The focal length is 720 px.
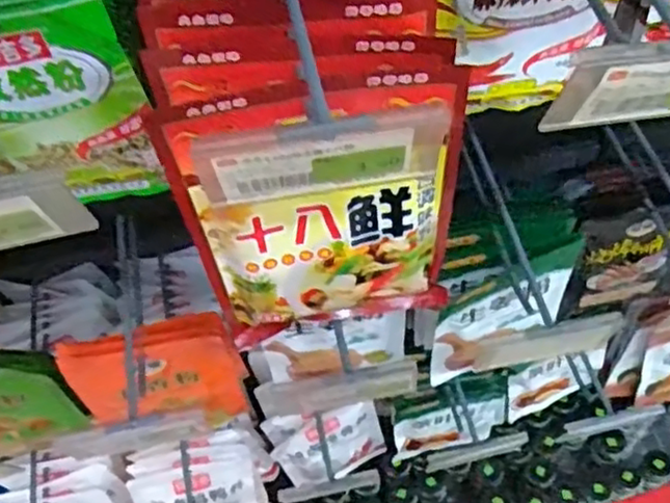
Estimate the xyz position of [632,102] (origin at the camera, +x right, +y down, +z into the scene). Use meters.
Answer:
(0.125, -0.063, 0.302)

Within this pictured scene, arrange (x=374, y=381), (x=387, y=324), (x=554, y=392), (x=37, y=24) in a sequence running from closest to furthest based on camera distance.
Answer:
(x=37, y=24)
(x=374, y=381)
(x=387, y=324)
(x=554, y=392)

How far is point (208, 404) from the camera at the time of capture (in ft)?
2.063

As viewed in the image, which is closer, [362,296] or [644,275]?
[362,296]

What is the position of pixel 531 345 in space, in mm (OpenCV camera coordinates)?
(137, 65, 499)

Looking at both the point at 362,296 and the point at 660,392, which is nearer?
the point at 362,296

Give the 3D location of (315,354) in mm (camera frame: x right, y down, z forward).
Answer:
(-17, 90, 627)

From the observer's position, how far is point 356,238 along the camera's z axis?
0.411 meters

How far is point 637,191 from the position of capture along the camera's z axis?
1.893 ft

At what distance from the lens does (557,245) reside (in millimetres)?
565

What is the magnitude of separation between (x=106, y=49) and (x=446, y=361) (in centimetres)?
39.7

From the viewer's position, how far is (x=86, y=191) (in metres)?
0.486

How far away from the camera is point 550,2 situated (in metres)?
0.434

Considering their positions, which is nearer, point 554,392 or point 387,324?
point 387,324

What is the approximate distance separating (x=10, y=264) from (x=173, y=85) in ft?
1.998

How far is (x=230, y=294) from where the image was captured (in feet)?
1.455

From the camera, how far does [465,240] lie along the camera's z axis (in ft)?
1.904

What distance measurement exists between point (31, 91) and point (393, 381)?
0.959 feet

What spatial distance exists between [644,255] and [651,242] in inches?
0.57

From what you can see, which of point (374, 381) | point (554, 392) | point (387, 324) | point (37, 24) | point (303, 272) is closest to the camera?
point (37, 24)

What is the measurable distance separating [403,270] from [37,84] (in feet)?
0.780

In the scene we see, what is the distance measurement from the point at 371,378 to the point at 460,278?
146 mm

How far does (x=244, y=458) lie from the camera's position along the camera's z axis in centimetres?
76.6
